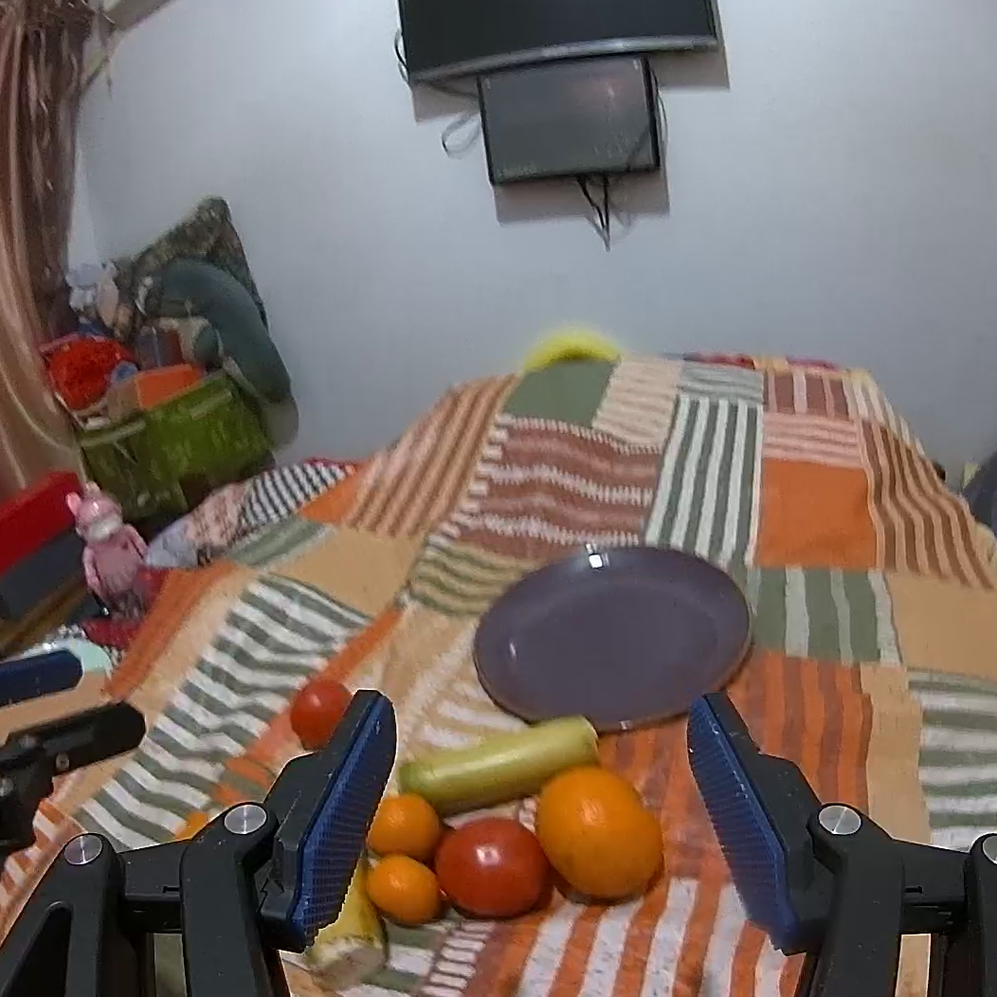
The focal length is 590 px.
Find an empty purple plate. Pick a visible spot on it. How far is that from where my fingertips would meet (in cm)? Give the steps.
Where the fingertips would meet: pixel (541, 723), depth ≈ 12.9 cm
Empty purple plate: pixel (610, 636), depth ≈ 40.8 cm
Forward = object depth - fingertip depth = 40.8 - 12.9 = 27.9 cm
Right of the fingertips ≈ 5.1 cm
Down from the fingertips ≈ 1.6 cm
Straight-line distance = sqrt(forward^2 + right^2 + down^2) = sqrt(27.9^2 + 5.1^2 + 1.6^2) = 28.4 cm
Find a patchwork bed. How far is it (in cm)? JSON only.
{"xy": [819, 522], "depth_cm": 49.1}
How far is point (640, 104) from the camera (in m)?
0.965
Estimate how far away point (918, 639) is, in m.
0.354
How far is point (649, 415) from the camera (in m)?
0.659
